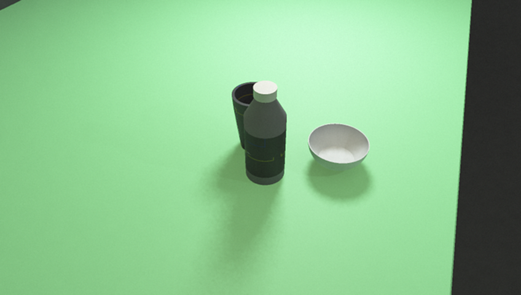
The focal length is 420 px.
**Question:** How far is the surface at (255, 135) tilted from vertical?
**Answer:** 0 degrees

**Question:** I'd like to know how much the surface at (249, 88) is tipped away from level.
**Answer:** 87 degrees

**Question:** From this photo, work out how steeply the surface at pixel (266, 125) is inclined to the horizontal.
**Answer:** 62 degrees

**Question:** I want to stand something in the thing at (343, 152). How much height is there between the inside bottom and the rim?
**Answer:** 0.03 m

